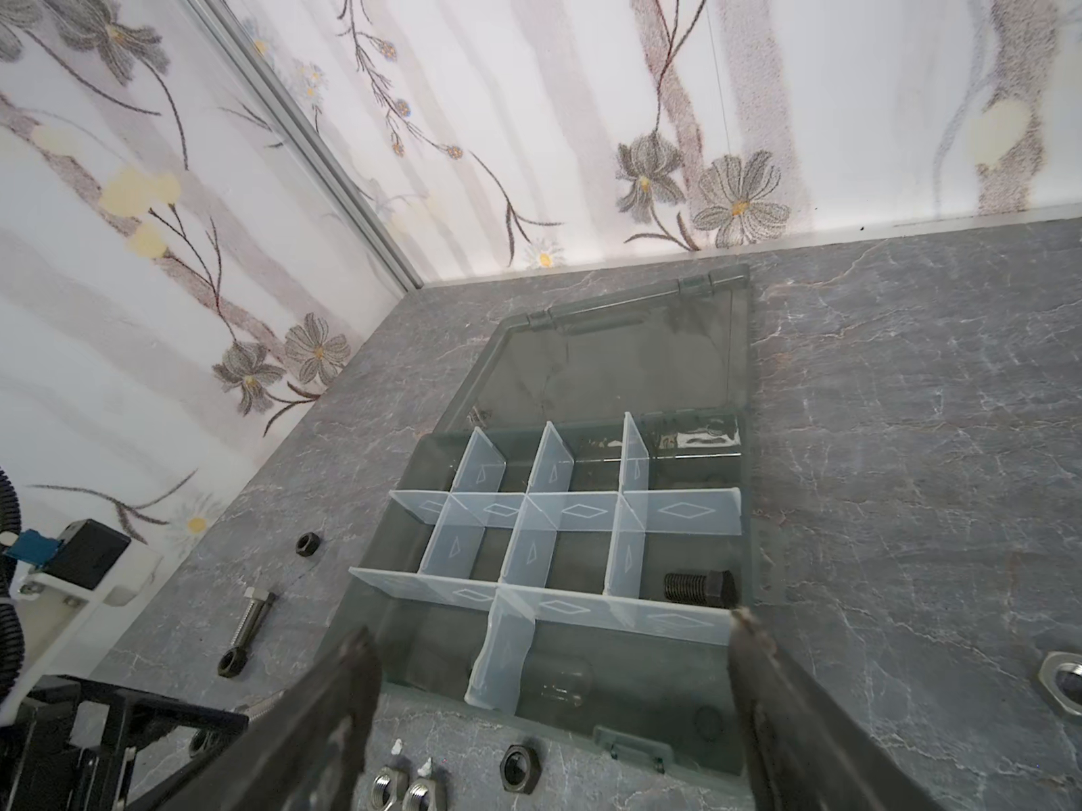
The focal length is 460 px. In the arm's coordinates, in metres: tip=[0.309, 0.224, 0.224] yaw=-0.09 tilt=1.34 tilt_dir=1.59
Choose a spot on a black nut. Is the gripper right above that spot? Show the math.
Black nut: at (518, 767)
Going straight down, the gripper lands at: (722, 799)
Error right in the picture ~ -0.122 m
Error up in the picture ~ 0.030 m
Picture right, in the arm's axes = (cos(yaw), sin(yaw)) = (cos(-0.09), sin(-0.09)) = (0.996, -0.090)
Picture up, in the arm's axes = (-sin(yaw), cos(yaw)) = (0.090, 0.996)
Move = error right * picture right + error up * picture up = -0.122 * (0.996, -0.090) + 0.030 * (0.090, 0.996) = (-0.119, 0.041) m
Target = tip + move = (0.309, 0.224) + (-0.119, 0.041) = (0.190, 0.265) m
Distance to move = sqrt((-0.119)**2 + 0.041**2) = 0.126 m
Lined up (within 0.02 m)? 0.126 >= 0.02, so no
